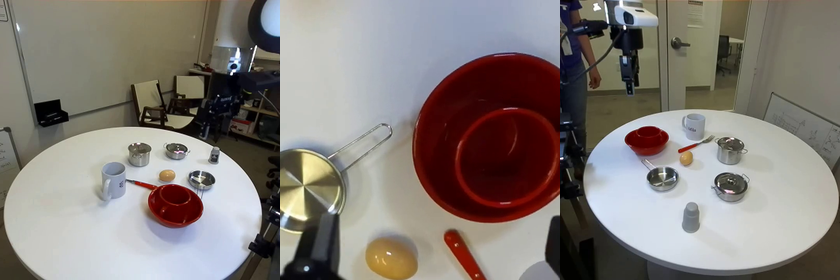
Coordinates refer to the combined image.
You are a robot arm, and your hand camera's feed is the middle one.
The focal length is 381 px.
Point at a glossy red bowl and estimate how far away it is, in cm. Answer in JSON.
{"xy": [479, 86], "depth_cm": 37.5}
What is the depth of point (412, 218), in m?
0.456
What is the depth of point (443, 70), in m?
0.398
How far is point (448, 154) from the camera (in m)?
0.401
